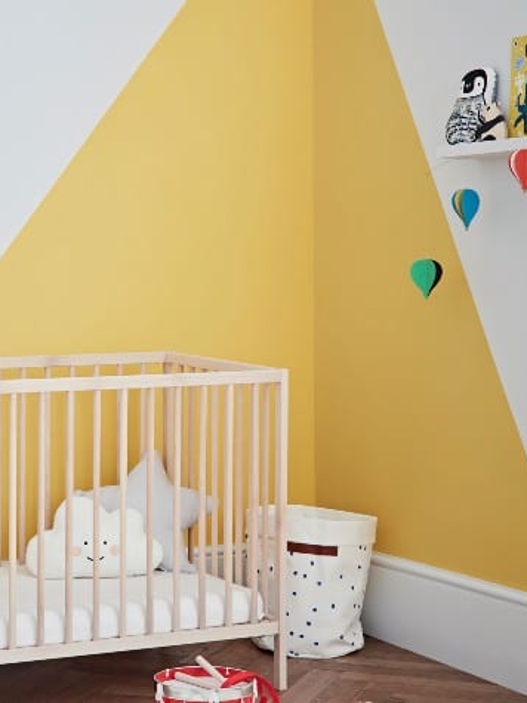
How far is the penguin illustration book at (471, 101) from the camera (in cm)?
334.2
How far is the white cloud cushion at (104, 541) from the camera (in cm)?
337.7
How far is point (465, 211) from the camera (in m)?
3.35
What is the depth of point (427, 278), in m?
3.48
